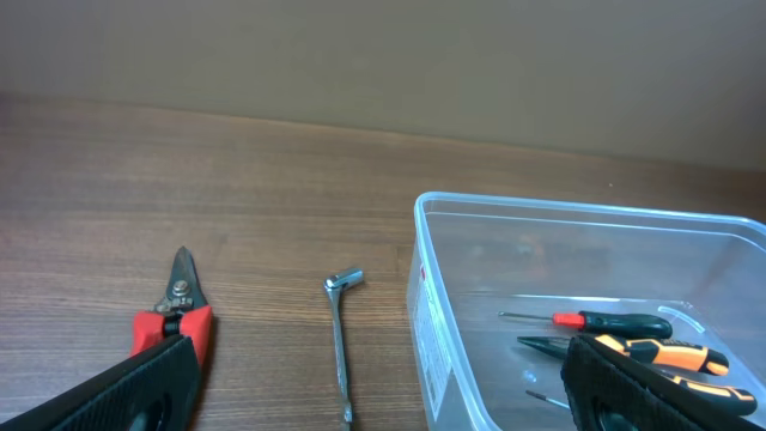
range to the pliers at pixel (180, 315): 274 millimetres
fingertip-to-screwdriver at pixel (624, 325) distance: 306 millimetres
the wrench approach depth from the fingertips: 198 millimetres
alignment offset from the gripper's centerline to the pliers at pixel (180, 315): Left 144 millimetres, down 111 millimetres
